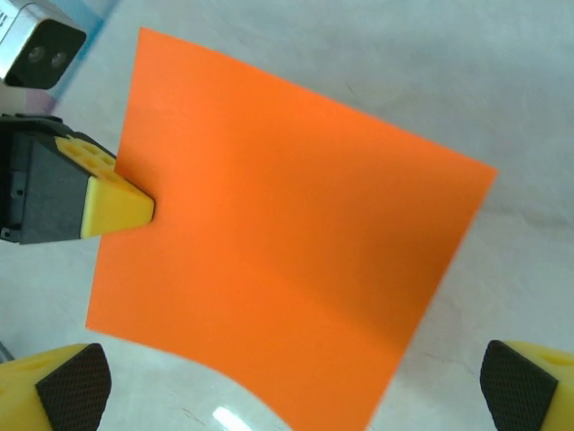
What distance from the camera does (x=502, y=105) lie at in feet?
1.062

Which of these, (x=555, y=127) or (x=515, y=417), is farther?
(x=555, y=127)

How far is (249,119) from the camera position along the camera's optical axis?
195 mm

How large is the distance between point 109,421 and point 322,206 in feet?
1.181

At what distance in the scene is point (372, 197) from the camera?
0.169m

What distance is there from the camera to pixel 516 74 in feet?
1.072

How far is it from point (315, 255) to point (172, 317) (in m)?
0.107

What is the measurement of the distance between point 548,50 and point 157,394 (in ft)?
1.556

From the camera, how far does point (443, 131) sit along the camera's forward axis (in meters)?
0.339

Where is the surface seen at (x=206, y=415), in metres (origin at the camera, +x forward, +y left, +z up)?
(0.348, 0.074, -0.183)

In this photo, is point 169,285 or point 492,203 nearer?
point 169,285

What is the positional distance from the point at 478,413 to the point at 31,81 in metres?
0.343

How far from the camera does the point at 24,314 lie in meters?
0.507

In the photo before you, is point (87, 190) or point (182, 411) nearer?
point (87, 190)

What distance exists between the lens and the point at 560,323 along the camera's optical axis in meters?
0.257

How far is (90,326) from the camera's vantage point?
0.247 metres

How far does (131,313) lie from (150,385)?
0.183 m

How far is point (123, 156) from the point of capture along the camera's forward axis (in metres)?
0.219

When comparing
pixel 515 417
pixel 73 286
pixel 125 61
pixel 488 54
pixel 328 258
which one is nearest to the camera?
pixel 515 417

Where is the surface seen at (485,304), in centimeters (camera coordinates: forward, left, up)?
(28.1, -14.6, -6.5)

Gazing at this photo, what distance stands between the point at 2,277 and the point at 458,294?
608 millimetres

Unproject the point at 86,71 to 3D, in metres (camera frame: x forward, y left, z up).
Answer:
(0.650, 0.340, 0.244)

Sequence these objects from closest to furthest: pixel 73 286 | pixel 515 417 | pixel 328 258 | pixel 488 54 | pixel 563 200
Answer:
pixel 515 417 → pixel 328 258 → pixel 563 200 → pixel 488 54 → pixel 73 286
